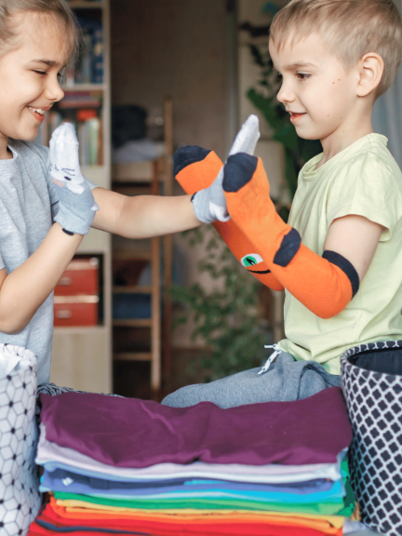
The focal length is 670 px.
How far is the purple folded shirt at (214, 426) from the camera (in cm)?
69.3
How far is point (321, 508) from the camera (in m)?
0.659
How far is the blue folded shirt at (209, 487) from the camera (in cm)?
65.2
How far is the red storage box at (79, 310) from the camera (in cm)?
345.7
